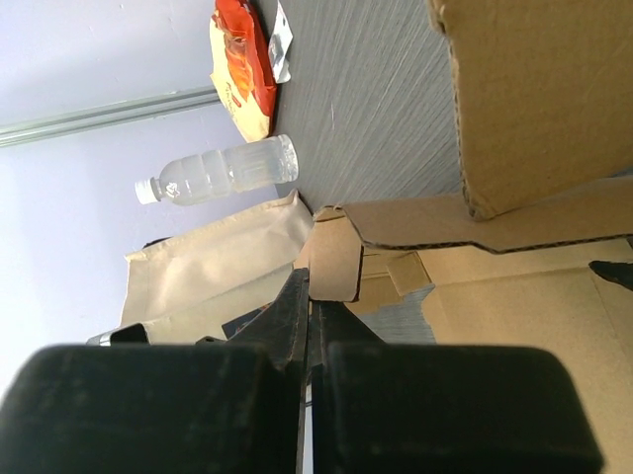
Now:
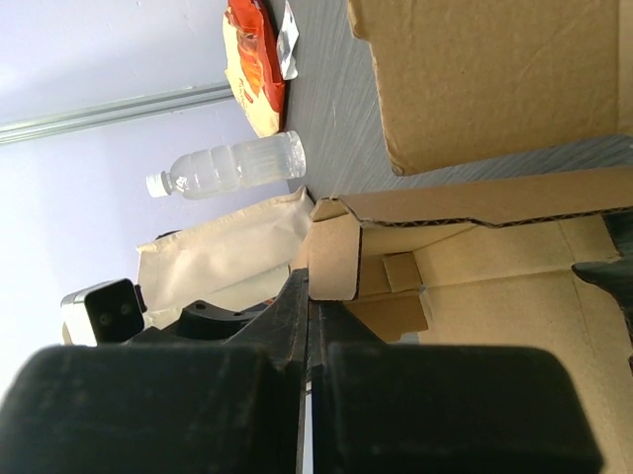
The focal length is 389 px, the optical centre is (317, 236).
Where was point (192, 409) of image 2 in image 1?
on the gripper
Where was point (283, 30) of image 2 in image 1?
[275, 33]
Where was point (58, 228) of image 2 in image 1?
[38, 239]
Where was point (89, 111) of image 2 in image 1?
[68, 117]
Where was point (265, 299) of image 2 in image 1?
[261, 305]
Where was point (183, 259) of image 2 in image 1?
[174, 267]
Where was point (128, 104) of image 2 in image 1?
[109, 109]
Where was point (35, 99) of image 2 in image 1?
[10, 104]
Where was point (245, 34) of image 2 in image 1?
[233, 37]
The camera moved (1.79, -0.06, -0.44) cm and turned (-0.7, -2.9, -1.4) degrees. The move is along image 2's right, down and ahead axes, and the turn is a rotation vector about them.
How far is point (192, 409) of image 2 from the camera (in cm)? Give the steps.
Match in image 1: it moves with the camera, so can't triangulate
Estimated depth ~ 3.1 cm
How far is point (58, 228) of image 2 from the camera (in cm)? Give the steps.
Match in image 1: (38, 239)
Lens distortion: small
Corrected for the turn = (38, 239) rotated by (0.7, 2.9, 1.4) degrees = (67, 228)
Parallax in x = 67 - 58 = 9 px, too small to triangulate
Estimated depth ~ 75.5 cm
